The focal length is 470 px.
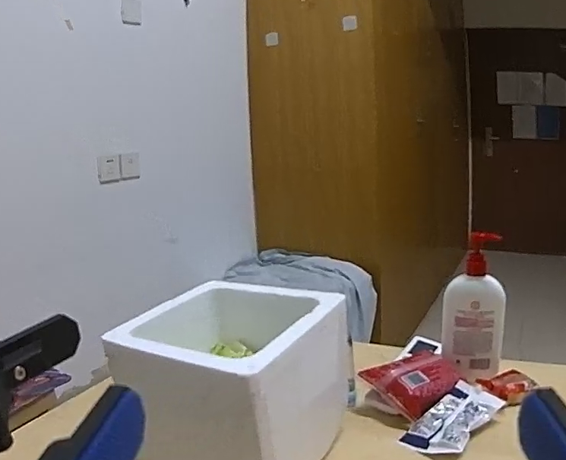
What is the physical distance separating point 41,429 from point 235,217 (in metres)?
1.529

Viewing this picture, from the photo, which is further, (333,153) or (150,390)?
(333,153)

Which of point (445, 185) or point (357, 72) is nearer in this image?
point (357, 72)

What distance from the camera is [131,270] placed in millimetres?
1508

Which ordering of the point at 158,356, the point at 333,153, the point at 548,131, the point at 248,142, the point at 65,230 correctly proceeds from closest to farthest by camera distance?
the point at 158,356, the point at 65,230, the point at 333,153, the point at 248,142, the point at 548,131

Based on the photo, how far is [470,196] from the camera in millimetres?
4007

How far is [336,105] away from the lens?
6.017 feet

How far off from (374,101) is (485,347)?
138.4 cm

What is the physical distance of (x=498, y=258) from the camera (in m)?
3.768

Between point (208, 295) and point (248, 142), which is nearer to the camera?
point (208, 295)

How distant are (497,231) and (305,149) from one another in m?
2.737

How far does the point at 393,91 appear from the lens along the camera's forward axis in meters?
1.943

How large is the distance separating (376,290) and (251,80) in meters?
1.071

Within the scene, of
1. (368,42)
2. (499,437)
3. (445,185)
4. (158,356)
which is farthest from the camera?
(445,185)

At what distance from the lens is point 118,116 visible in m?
1.419

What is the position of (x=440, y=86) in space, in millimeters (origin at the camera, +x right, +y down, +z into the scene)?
(998, -945, 2803)

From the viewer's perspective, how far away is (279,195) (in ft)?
6.737

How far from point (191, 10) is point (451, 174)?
7.437 feet

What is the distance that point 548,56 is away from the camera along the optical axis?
11.120 ft

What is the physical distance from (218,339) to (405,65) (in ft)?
6.305

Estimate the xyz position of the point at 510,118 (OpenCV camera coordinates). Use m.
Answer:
(1.985, -1.011, 3.688)

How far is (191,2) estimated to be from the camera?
5.410 feet

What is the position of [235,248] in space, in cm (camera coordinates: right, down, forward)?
(-20.7, 7.8, 201.1)
